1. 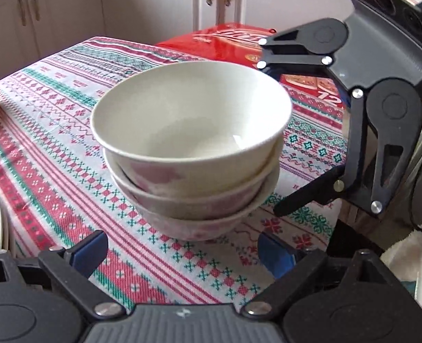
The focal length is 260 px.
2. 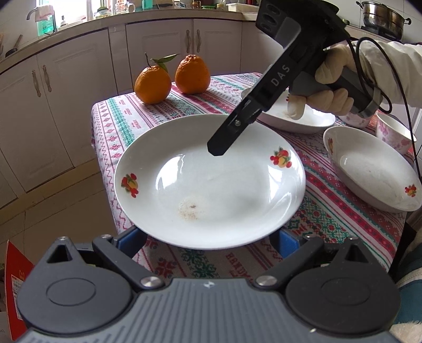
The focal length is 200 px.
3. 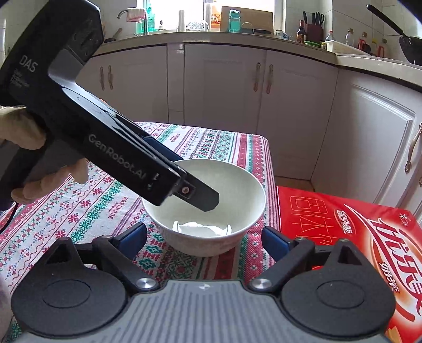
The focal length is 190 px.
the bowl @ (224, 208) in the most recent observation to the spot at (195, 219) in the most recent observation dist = 3.1 cm
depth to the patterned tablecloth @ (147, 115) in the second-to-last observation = 33.9 cm
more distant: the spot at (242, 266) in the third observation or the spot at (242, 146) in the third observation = The spot at (242, 146) in the third observation
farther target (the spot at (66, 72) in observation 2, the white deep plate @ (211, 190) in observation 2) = The spot at (66, 72) in observation 2
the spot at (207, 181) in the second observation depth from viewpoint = 18.8 cm
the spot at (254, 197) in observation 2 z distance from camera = 17.6 cm
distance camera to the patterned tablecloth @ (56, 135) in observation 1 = 25.1 cm
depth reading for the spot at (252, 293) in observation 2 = 5.4 cm
